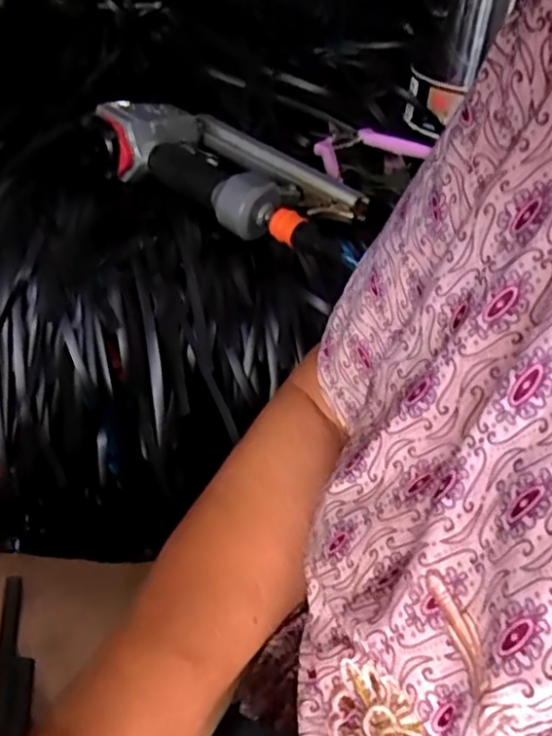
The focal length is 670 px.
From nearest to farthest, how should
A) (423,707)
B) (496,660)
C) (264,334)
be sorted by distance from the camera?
(496,660)
(423,707)
(264,334)

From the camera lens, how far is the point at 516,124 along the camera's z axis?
22.0 centimetres

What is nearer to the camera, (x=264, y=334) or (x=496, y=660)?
(x=496, y=660)

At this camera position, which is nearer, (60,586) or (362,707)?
(362,707)

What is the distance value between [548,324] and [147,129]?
516 millimetres

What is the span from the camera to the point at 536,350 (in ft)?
0.601

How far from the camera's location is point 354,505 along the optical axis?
0.261 metres

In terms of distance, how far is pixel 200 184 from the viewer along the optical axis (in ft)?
2.080

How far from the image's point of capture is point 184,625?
27.3cm

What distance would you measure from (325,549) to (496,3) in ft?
2.170

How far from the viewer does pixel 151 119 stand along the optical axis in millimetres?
629

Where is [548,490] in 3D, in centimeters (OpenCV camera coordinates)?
(7.1, 3.2, 17.6)

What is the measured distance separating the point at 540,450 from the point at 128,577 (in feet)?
0.996

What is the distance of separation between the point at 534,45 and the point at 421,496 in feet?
0.493

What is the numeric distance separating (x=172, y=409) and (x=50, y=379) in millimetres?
109

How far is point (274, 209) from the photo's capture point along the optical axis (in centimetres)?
57.8

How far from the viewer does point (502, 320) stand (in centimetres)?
21.1

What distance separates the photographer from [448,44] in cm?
72.6

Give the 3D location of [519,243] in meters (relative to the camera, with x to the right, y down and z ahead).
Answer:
(0.078, -0.040, 0.217)

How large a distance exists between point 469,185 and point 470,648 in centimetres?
15.4

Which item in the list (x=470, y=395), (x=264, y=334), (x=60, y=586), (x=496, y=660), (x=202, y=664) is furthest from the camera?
(x=264, y=334)

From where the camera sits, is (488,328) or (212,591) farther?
(212,591)

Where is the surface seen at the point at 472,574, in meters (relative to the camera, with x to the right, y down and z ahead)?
(0.057, 0.060, 0.195)
